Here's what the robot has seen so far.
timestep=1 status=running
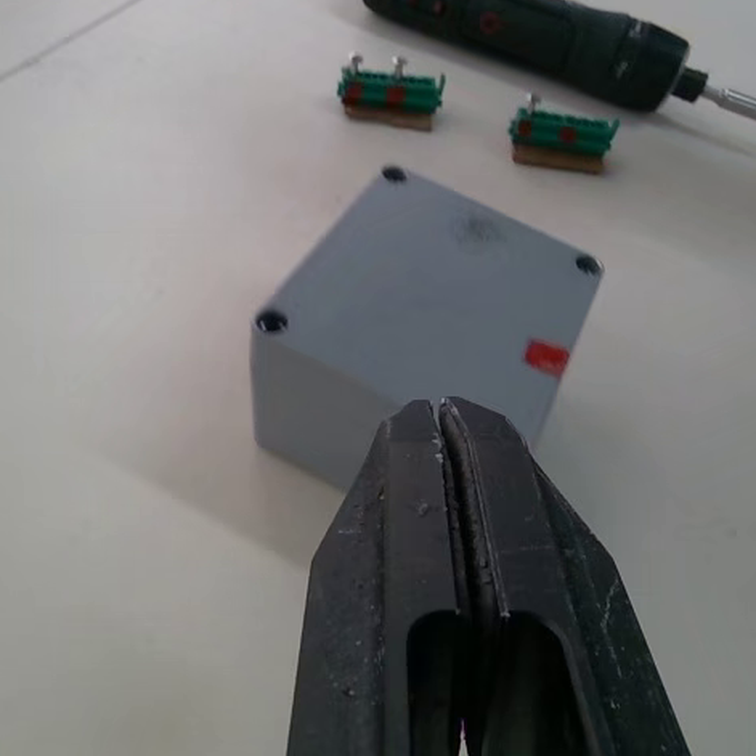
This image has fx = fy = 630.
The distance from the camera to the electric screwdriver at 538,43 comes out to 31.2 centimeters.
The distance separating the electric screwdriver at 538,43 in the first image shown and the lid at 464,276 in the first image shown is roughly 20.7 centimeters.
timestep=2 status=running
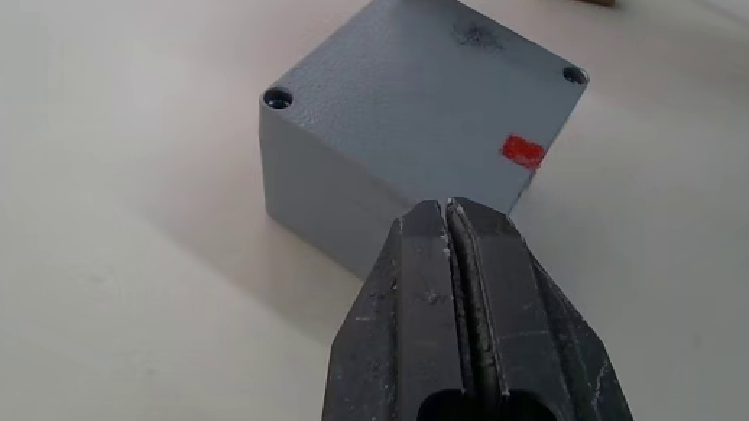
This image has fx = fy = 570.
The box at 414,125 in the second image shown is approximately 7.0 centimeters in width.
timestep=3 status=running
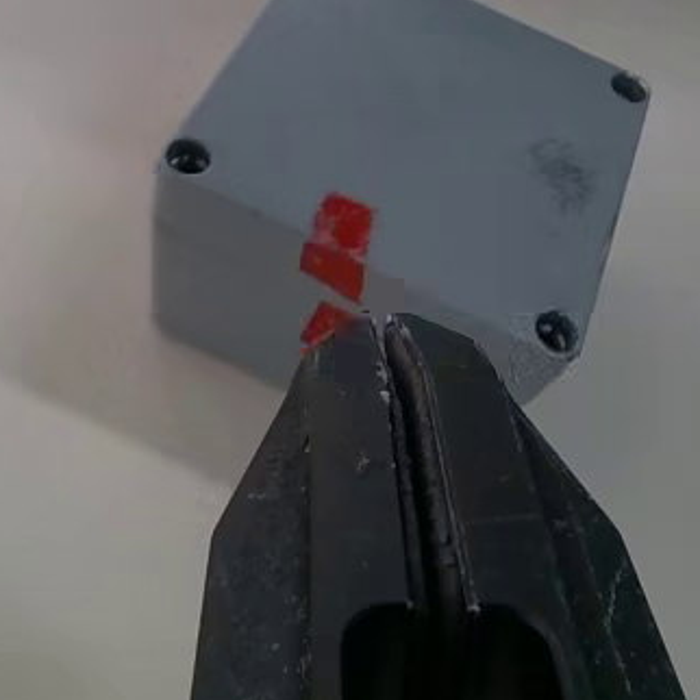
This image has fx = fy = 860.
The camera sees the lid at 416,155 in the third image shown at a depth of 15.2 centimeters.
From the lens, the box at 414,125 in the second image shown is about 15.6 centimeters away.
